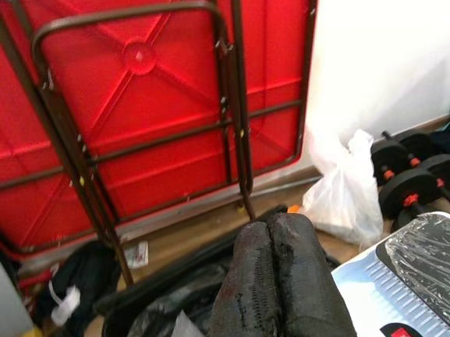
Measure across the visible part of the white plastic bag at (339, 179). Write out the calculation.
True size: about 32.3 cm
Endpoints: (338, 138), (342, 238)
Apparent size = sqrt((342 - 338)^2 + (238 - 138)^2) = 100 px
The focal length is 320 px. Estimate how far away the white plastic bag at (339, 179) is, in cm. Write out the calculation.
Depth = focal length * true size / apparent size = 320 * 32.3 / 100 = 103.4 cm
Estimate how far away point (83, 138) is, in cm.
68.5
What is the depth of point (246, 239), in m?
0.087
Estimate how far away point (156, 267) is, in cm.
99.7
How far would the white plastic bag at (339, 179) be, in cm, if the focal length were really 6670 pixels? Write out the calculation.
Depth = focal length * true size / apparent size = 6670 * 32.3 / 100 = 2154.4 cm
